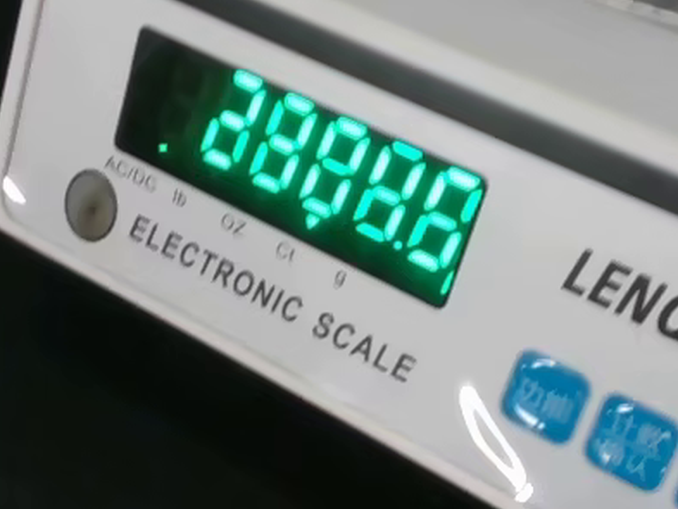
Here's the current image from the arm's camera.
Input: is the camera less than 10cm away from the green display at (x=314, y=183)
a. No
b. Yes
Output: a.
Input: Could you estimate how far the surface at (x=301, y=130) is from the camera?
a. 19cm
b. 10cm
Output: a.
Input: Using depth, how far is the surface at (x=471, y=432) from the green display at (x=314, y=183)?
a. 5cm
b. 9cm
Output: a.
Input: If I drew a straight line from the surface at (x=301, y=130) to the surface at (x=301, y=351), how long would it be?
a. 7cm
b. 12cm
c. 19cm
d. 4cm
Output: d.
